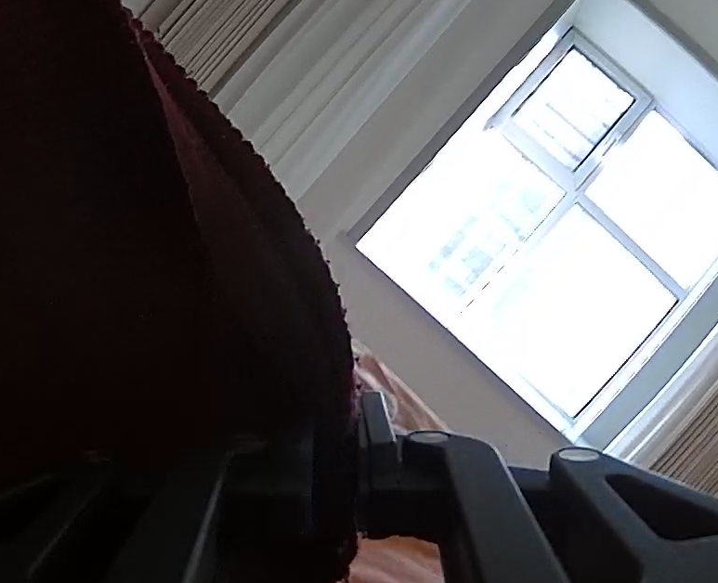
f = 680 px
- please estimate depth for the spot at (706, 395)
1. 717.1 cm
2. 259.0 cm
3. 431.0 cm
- 2
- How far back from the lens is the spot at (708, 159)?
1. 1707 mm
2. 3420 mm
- 2
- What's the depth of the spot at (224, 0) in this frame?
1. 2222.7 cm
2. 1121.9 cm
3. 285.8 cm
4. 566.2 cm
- 3
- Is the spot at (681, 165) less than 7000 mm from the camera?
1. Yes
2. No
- 1
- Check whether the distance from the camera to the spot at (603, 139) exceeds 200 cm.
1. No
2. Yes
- 2
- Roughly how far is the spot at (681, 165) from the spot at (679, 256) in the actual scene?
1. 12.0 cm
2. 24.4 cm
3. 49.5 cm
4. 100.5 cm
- 3
